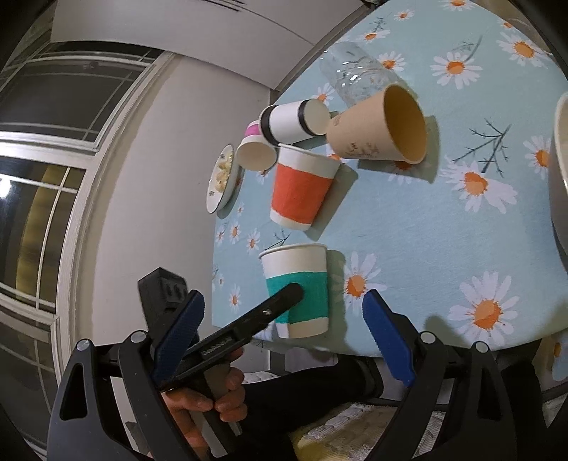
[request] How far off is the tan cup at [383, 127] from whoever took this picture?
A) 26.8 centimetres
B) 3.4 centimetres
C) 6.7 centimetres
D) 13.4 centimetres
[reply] D
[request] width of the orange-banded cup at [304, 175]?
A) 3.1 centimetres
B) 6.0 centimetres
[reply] B
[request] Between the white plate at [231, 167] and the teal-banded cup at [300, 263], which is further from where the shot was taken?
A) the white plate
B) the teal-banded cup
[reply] A
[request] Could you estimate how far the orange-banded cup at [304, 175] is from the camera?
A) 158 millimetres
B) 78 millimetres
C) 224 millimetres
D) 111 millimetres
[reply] C
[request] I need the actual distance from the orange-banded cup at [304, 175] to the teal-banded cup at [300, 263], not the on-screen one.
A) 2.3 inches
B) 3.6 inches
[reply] B
